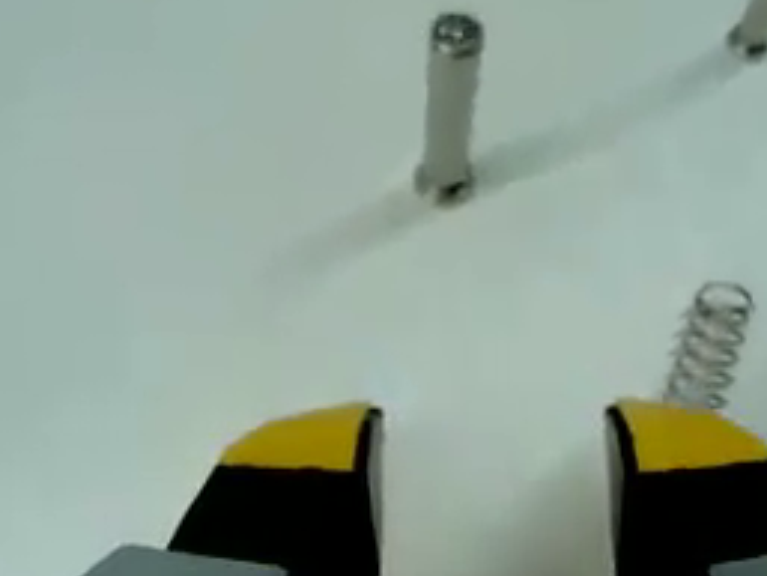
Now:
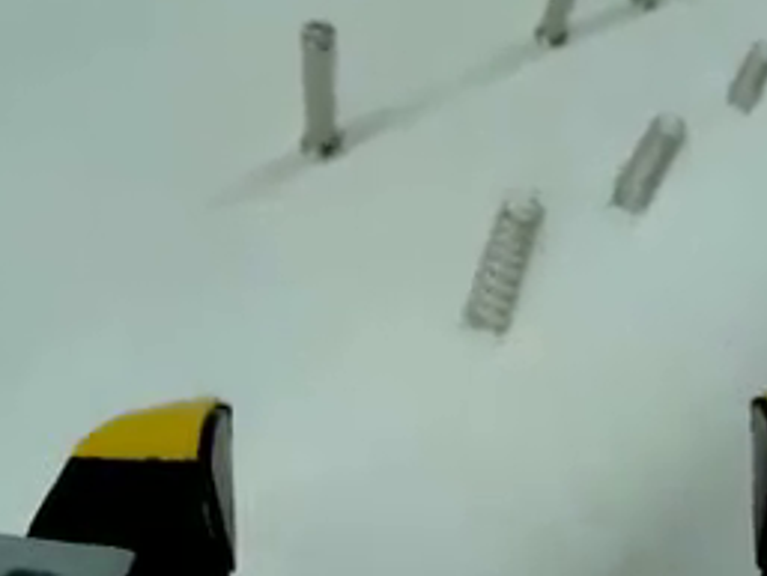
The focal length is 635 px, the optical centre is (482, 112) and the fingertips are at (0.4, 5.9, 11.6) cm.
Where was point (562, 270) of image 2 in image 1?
out of view
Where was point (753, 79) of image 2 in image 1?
out of view
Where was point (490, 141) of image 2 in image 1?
[671, 189]
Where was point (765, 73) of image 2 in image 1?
out of view
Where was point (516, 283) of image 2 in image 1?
[722, 397]
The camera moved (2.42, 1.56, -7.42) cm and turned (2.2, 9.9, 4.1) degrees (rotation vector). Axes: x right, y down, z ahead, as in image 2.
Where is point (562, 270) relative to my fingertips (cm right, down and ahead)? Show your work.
In image 1: out of view, so can't triangulate
Depth by eye ≈ 22.4 cm
Right of the camera = (x - centre x) · depth / focal length = (562 - 482) · 22.4 / 635 = 2.8 cm
Down from the camera = (y - centre y) · depth / focal length = (270 - 112) · 22.4 / 635 = 5.6 cm
Offset = (right, down, depth) - fingertips = (2.8, 5.6, 22.4) - (0.4, 5.9, 11.6) = (2.4, -0.3, 10.8) cm
Is that point where the fingertips would close? no
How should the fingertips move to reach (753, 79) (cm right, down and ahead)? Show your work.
In image 1: out of view, so can't triangulate
Depth by eye ≈ 30.9 cm
Right of the camera ≈ 14.1 cm
Down from the camera ≈ -1.7 cm
Offset = (right, down, depth) - fingertips = (14.1, -1.7, 30.9) - (0.4, 5.9, 11.6) = (13.7, -7.6, 19.3) cm
Is that point where the fingertips would close? no
